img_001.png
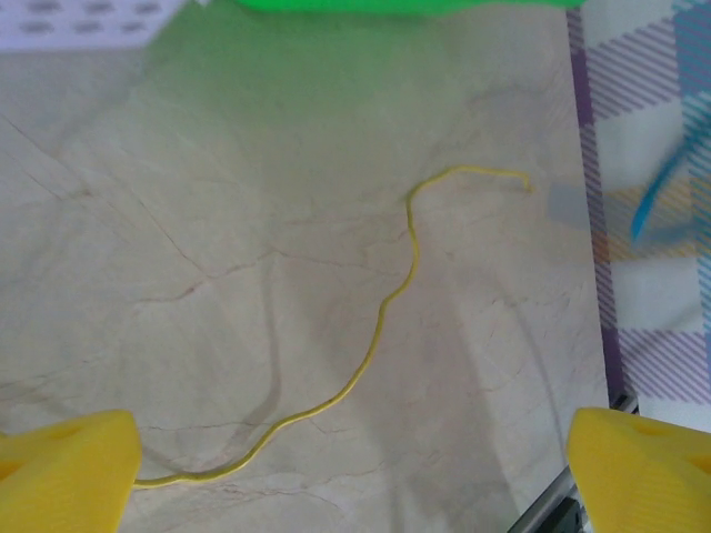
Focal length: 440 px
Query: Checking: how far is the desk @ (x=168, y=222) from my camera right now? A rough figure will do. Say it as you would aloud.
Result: eighteen centimetres
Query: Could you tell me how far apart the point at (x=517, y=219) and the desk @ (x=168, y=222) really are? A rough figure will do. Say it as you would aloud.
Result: twenty-nine centimetres
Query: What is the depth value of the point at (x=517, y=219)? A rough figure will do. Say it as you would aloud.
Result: thirty-seven centimetres
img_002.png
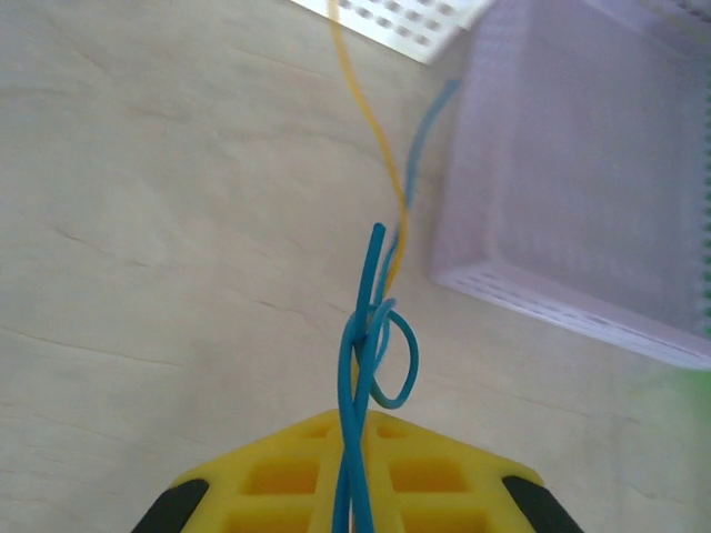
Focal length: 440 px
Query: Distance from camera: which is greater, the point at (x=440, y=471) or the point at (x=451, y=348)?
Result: the point at (x=451, y=348)
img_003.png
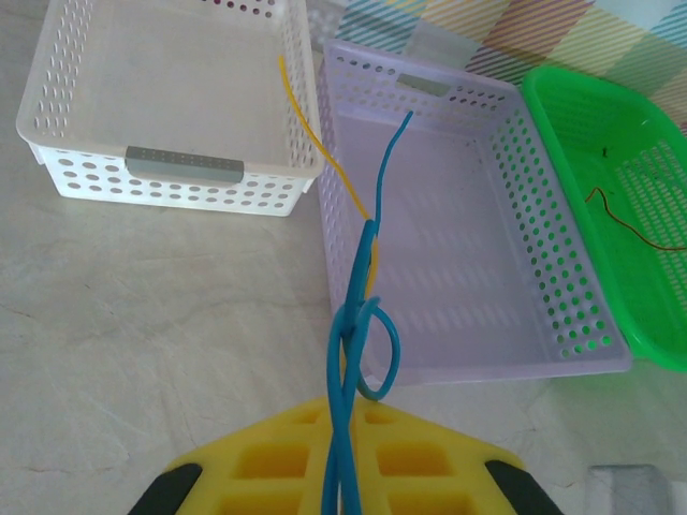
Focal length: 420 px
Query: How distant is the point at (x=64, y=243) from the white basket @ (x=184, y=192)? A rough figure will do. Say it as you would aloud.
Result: ten centimetres
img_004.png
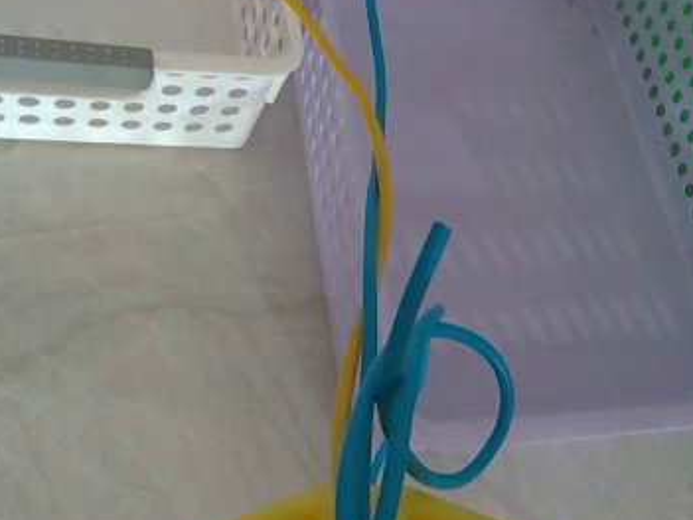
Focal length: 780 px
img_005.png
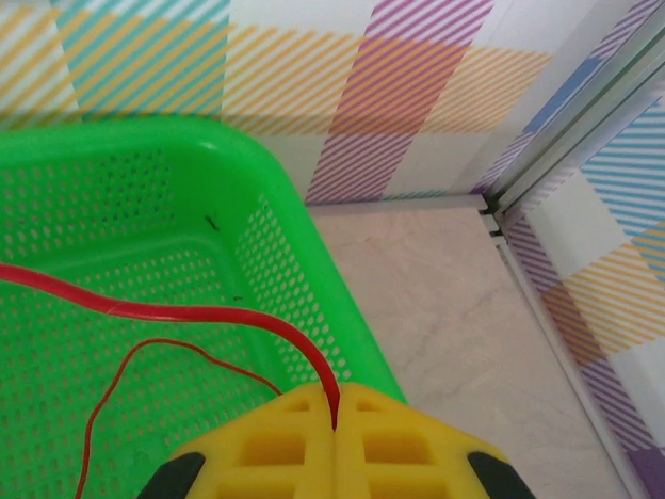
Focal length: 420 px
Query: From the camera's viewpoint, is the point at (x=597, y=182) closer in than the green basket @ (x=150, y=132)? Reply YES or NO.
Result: NO
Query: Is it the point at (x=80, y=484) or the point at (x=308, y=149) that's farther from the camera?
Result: the point at (x=308, y=149)
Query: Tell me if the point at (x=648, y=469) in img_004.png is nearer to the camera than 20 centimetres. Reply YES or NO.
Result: NO
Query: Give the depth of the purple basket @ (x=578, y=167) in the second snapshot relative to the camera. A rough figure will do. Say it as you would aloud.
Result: thirty-five centimetres
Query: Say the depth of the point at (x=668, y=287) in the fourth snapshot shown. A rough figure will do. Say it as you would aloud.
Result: forty-five centimetres
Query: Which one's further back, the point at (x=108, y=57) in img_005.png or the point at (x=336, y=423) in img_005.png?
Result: the point at (x=108, y=57) in img_005.png
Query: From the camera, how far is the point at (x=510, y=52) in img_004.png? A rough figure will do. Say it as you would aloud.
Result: fifty centimetres
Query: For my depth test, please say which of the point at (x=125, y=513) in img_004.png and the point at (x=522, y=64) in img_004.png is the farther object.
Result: the point at (x=522, y=64) in img_004.png
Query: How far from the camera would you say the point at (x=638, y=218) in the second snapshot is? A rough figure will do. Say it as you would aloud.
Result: thirty-six centimetres
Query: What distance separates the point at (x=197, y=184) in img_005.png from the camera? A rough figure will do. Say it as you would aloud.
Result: thirty-one centimetres
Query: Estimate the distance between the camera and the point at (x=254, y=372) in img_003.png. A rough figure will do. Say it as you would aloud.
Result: thirty-three centimetres
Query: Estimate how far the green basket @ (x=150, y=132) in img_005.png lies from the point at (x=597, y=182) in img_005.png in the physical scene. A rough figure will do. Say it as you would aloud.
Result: forty-one centimetres
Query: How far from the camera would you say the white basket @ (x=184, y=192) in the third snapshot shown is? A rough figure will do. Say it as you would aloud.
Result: thirty-four centimetres
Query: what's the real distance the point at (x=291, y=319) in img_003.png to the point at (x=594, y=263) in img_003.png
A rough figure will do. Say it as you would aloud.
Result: twenty-eight centimetres
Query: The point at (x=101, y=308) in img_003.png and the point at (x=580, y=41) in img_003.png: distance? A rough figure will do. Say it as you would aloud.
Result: sixty-one centimetres
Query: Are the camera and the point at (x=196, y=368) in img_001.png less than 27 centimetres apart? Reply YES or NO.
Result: YES
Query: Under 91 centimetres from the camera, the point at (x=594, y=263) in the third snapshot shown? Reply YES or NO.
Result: YES
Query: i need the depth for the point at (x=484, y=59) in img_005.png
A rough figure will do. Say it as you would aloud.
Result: thirty-two centimetres
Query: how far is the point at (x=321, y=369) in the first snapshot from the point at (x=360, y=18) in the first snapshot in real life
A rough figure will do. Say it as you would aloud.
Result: twenty-one centimetres
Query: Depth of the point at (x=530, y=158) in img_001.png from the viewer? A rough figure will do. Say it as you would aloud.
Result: thirty-nine centimetres
